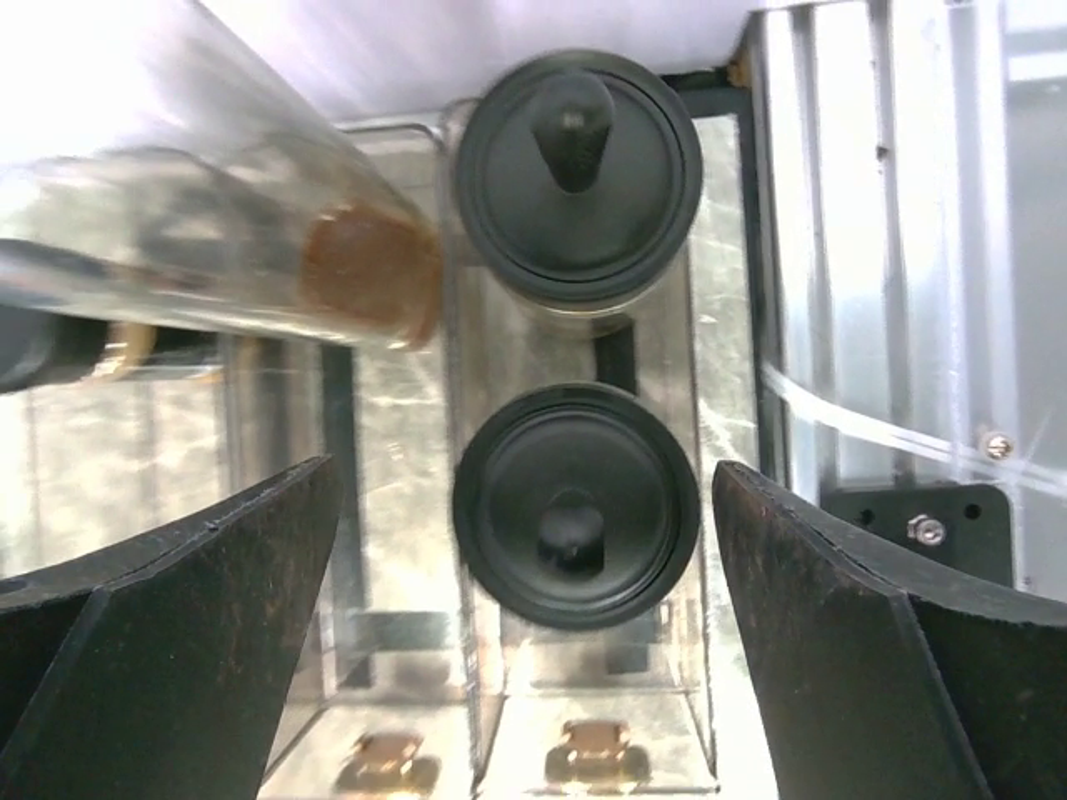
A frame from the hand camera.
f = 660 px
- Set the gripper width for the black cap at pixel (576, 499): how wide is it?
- 0.058 meters.
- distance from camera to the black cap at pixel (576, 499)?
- 0.152 meters.
